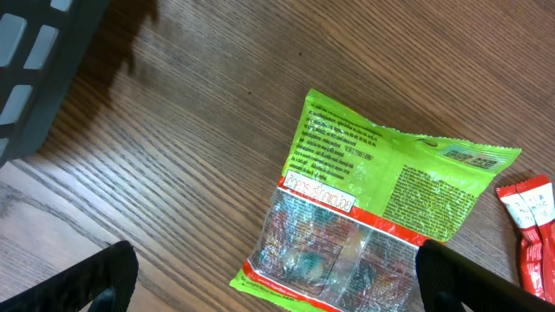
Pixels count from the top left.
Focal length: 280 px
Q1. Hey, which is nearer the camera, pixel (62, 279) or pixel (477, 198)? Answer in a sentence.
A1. Pixel (62, 279) is nearer the lens.

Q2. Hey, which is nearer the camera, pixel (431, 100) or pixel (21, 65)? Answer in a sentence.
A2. Pixel (21, 65) is nearer the lens.

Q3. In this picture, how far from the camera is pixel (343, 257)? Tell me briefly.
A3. Approximately 19.5cm.

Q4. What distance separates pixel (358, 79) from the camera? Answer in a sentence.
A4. It's about 20.2cm away.

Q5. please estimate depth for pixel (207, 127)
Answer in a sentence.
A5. That's 21.2cm.

